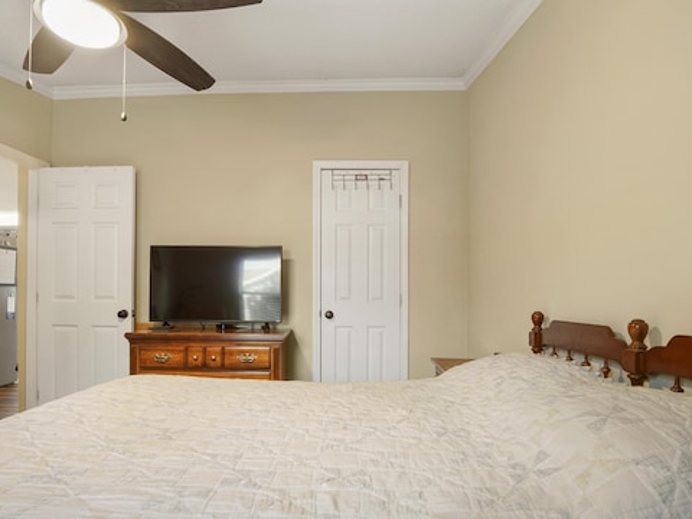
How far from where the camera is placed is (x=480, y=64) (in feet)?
9.16

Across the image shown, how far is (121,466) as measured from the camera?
3.03 ft

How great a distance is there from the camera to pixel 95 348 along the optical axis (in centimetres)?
298

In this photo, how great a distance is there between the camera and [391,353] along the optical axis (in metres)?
3.08

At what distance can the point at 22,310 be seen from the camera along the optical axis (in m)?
3.02

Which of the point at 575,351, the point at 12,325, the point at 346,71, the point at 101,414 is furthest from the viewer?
the point at 12,325

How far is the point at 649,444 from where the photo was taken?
79cm

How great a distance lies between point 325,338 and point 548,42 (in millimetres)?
2361

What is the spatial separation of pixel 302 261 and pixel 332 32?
5.33ft

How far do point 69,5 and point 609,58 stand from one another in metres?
2.19

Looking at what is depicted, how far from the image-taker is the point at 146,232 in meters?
3.10

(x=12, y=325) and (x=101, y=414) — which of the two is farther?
(x=12, y=325)

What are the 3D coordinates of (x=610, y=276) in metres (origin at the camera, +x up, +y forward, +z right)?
(-0.06, 1.56, 1.04)

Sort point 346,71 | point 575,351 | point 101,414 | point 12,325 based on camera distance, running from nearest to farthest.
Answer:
point 101,414 → point 575,351 → point 346,71 → point 12,325

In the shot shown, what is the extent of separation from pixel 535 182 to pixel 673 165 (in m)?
0.82

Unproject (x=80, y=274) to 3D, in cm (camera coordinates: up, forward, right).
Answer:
(-12, 300, -215)

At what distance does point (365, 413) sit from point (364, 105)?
2.50m

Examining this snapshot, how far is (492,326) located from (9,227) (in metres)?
7.76

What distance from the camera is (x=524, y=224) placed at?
2.23 m

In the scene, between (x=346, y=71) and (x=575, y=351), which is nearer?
(x=575, y=351)

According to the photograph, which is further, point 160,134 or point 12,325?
point 12,325

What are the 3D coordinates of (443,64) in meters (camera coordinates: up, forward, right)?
(1.44, 2.86, 0.71)

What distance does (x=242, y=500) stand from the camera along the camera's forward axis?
79 centimetres
